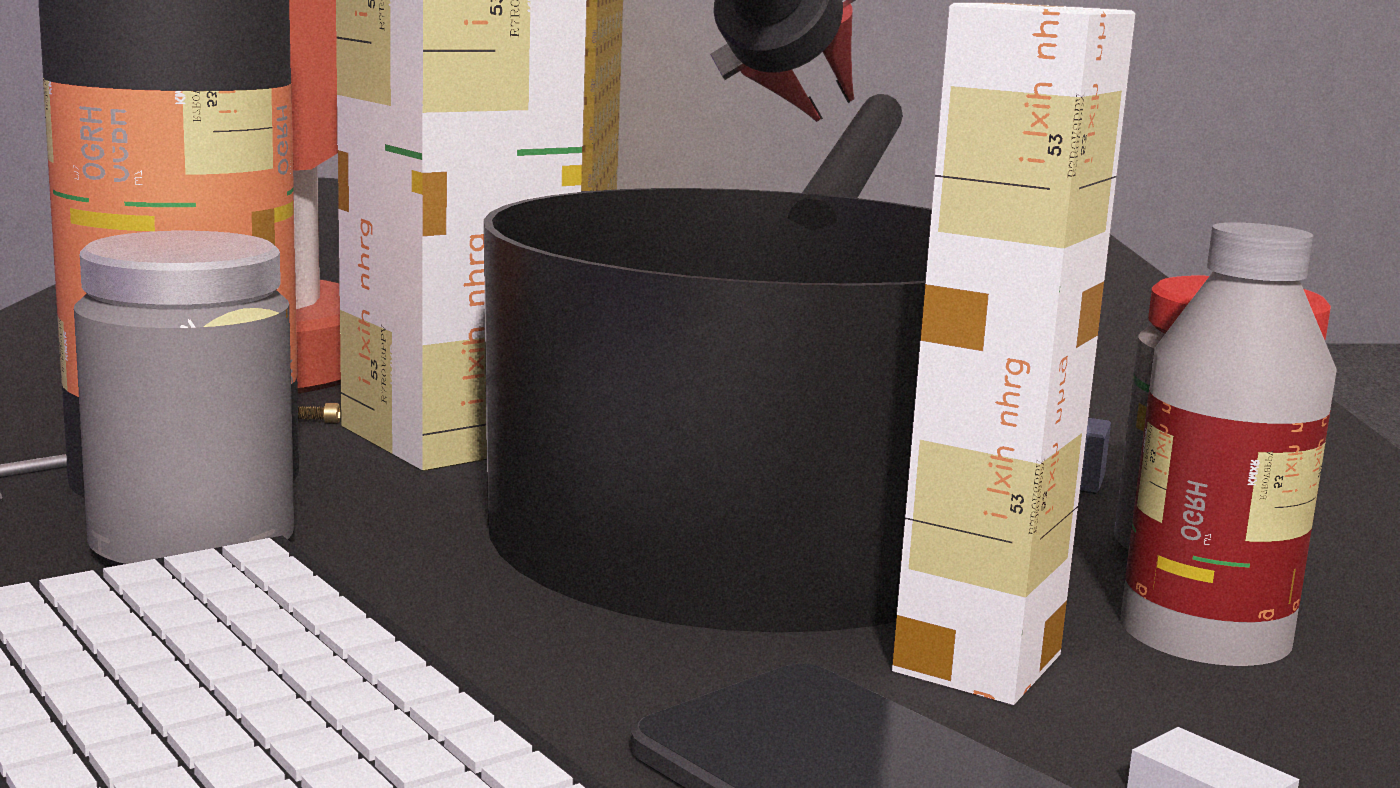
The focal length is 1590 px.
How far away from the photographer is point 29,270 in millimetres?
3728

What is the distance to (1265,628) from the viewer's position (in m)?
0.50

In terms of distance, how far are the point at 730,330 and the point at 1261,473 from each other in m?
0.17

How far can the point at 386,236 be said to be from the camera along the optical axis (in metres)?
0.65

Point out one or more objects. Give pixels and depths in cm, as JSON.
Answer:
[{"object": "box", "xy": [1008, 339], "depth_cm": 44.6}, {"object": "jar", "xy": [183, 393], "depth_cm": 51.0}]

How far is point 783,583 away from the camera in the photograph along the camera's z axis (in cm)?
50.8

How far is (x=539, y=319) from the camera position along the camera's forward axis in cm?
51.6

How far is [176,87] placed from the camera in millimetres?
555

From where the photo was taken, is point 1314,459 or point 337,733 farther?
point 1314,459

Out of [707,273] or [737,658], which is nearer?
[737,658]

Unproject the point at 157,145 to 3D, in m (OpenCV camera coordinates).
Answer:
(-0.191, -0.087, 0.558)

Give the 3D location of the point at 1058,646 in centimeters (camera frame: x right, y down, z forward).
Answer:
(11.3, 8.0, 50.1)

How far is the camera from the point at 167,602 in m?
0.47

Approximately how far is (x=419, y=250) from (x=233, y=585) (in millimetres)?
186

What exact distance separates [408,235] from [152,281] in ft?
0.48

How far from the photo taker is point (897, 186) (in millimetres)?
4059

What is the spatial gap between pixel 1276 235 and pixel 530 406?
0.24 m

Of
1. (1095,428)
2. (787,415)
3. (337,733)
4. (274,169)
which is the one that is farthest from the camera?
(1095,428)
